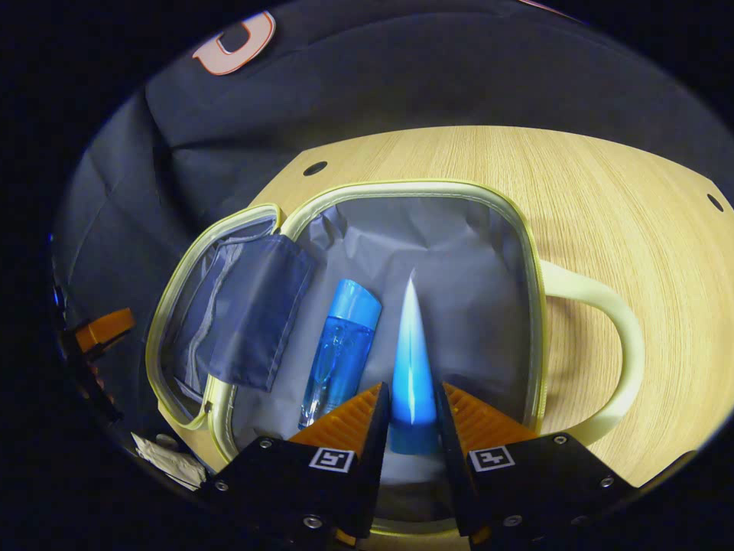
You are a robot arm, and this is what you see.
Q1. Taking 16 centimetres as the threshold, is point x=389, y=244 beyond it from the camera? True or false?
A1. true

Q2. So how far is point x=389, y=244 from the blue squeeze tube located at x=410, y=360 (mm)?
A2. 133 millimetres

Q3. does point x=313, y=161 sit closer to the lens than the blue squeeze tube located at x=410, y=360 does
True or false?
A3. false

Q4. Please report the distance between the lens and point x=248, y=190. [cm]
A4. 68.6 centimetres

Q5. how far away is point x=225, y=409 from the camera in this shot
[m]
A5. 0.142 metres

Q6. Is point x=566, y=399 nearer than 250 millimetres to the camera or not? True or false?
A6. true

